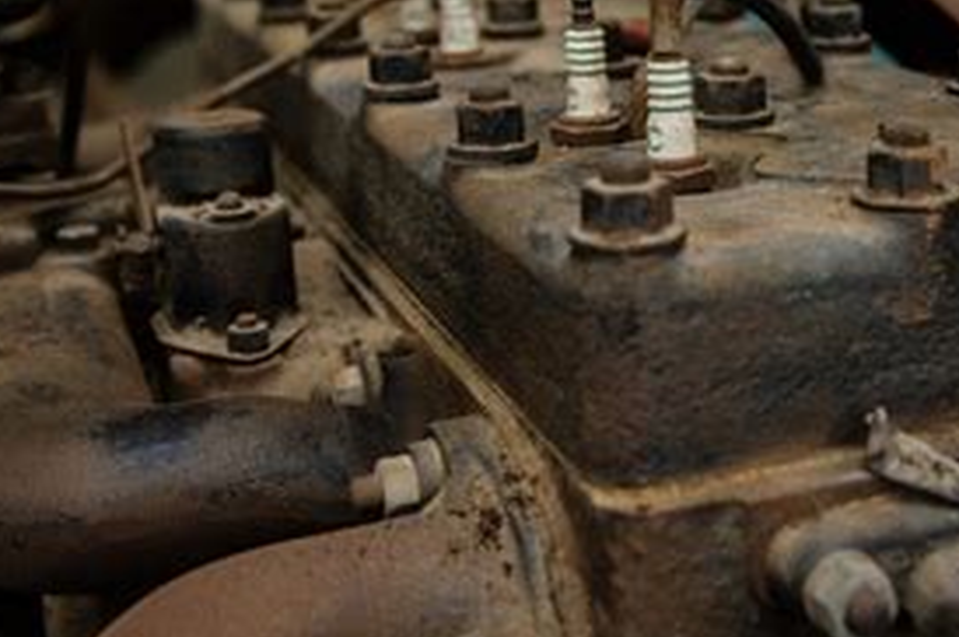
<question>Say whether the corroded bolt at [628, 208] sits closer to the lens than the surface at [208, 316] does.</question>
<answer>yes</answer>
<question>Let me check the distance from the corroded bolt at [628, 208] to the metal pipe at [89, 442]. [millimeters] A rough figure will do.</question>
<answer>~213 mm</answer>
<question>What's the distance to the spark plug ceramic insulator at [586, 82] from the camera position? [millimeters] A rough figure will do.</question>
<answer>~1003 mm</answer>
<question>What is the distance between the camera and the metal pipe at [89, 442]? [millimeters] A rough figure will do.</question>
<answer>~949 mm</answer>
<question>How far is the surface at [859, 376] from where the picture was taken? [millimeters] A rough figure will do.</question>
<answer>~880 mm</answer>
